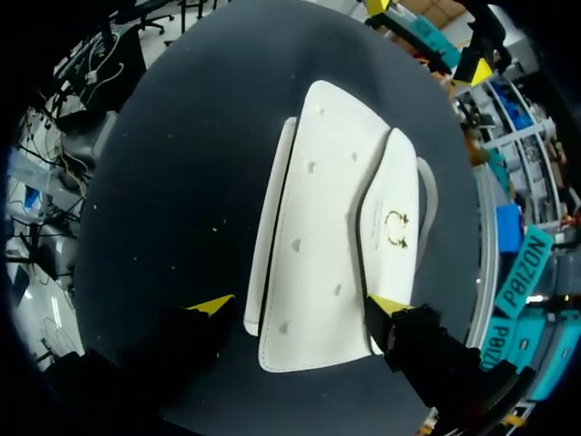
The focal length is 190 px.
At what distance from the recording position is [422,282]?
8.41 inches

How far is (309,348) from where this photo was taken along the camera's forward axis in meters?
0.096

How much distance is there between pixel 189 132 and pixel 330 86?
126mm

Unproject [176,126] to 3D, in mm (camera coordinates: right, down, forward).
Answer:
(-112, -90, 130)

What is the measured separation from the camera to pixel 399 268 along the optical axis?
131mm

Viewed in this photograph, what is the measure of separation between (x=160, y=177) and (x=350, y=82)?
263 millimetres

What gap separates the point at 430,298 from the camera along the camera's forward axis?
8.67 inches

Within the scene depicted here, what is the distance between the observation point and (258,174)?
153mm

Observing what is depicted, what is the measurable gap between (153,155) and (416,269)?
308 millimetres

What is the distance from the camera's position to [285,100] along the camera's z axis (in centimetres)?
17.1

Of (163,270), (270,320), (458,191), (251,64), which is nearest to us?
(270,320)

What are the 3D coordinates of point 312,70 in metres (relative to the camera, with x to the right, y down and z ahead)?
(0.016, -0.203, 0.191)

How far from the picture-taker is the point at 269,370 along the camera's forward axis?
3.35 inches

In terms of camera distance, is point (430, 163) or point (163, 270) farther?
point (430, 163)

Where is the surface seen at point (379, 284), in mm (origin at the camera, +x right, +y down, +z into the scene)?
(53, 40, 118)

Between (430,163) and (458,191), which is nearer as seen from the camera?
(430,163)

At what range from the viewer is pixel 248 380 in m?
0.127

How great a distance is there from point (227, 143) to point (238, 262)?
0.326ft

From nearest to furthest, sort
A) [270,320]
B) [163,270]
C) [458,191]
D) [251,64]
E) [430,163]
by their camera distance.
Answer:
[270,320] → [163,270] → [251,64] → [430,163] → [458,191]

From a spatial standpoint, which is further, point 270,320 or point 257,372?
point 257,372

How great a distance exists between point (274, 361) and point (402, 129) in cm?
31.4

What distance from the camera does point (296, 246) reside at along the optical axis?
0.101 meters

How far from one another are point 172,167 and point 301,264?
129 millimetres
